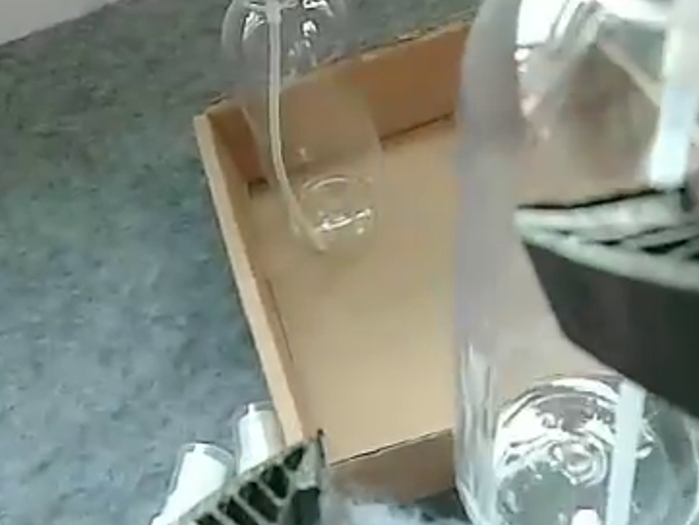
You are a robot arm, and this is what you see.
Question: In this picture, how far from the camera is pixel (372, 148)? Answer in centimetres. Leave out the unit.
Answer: 30.5

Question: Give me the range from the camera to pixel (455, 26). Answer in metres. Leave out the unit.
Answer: 0.324

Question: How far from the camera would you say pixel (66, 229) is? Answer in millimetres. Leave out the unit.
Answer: 350

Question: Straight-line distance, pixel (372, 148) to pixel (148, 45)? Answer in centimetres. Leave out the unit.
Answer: 16.2

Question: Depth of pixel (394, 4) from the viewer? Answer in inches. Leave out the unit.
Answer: 15.9

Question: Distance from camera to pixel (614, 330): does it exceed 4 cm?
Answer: Yes

